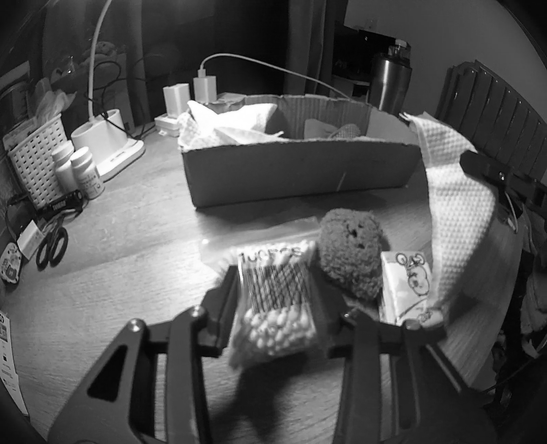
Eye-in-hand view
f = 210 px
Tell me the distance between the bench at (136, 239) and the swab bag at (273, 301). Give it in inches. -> About 5.4 inches.
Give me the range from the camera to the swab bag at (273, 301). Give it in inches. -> About 4.1 inches.
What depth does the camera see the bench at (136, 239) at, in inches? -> About 6.3 inches.
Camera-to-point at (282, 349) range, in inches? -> About 3.8 inches.
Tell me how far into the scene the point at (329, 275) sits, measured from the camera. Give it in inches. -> About 5.1 inches.
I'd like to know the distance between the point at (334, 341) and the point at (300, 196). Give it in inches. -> About 6.2 inches.
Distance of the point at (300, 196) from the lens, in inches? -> About 8.2 inches.
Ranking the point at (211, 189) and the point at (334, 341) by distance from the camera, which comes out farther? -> The point at (211, 189).
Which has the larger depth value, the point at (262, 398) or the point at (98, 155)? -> The point at (98, 155).
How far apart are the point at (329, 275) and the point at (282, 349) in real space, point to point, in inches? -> About 2.2 inches.
